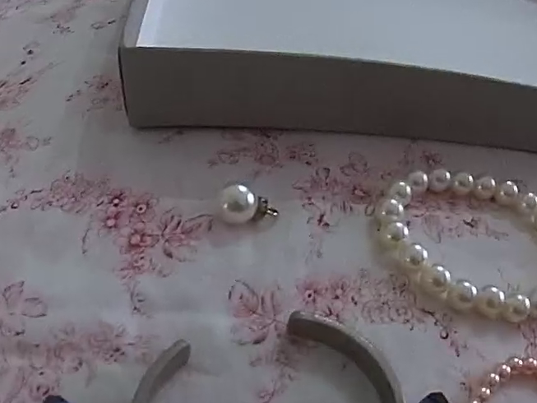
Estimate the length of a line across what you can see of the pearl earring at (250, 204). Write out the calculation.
True size ≈ 1.6 cm
Opposite edges: (218, 204), (269, 204)
Apparent size = 269 - 218 = 51 px
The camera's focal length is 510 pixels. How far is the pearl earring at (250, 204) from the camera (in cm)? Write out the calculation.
Distance = focal length · true size / apparent size = 510 · 1.6 / 51 = 16.0 cm
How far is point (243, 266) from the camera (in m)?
0.15
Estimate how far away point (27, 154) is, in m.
0.17
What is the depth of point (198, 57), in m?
0.15
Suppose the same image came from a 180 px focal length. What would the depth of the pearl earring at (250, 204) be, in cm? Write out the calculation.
Distance = focal length · true size / apparent size = 180 · 1.6 / 51 = 5.6 cm
